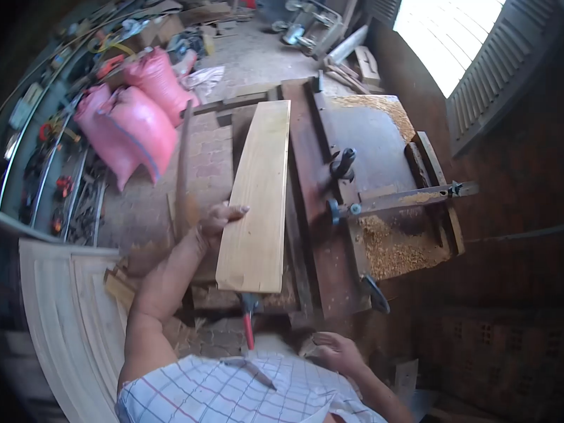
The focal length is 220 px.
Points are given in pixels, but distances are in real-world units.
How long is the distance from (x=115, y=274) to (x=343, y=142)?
169.7 centimetres

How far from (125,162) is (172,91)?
0.736 m

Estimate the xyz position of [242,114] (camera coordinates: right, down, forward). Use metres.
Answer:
(-0.163, -0.388, 0.806)

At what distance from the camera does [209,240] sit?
1.465 ft

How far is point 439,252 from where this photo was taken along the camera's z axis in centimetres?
58.8

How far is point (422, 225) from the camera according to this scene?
0.641m

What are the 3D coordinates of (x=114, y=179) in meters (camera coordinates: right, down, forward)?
(-1.578, -0.284, 1.570)

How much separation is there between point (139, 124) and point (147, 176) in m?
0.460

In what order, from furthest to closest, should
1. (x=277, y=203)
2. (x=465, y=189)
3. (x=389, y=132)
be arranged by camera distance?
(x=389, y=132) > (x=465, y=189) > (x=277, y=203)

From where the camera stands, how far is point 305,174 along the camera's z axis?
69.7 cm

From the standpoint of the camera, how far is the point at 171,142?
5.162 ft

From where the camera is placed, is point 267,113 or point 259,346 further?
point 267,113

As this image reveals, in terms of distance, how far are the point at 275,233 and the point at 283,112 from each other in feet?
1.509

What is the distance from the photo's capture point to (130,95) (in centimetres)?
115.0

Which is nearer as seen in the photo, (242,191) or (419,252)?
(242,191)

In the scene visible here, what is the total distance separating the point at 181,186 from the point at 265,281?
536 millimetres

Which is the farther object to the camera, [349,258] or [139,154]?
[139,154]

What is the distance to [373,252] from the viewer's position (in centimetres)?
63.5

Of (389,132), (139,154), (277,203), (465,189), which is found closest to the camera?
(277,203)

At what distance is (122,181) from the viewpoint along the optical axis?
157.5 centimetres

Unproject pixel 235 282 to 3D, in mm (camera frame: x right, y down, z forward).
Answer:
(-85, 129, 374)

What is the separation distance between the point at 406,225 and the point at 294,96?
0.665 metres

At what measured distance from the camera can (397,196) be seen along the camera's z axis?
0.590m
